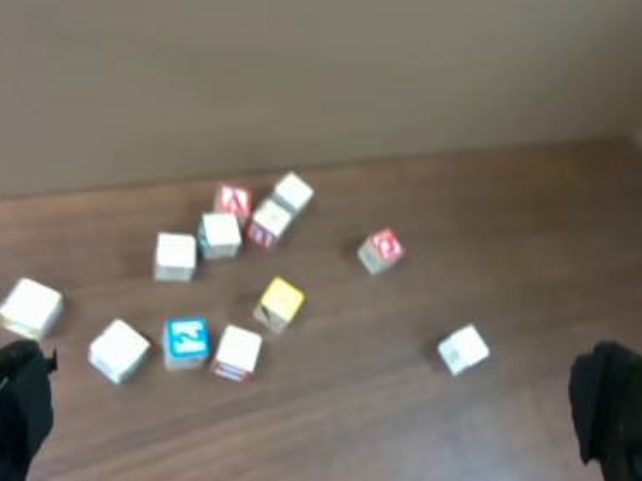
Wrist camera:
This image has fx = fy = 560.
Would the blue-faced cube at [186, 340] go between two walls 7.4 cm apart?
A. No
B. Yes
B

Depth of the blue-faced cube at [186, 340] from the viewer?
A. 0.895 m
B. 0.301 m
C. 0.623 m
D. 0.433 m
D

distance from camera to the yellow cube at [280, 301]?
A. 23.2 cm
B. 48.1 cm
B

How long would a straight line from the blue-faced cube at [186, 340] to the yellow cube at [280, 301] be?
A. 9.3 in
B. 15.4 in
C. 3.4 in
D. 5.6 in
C

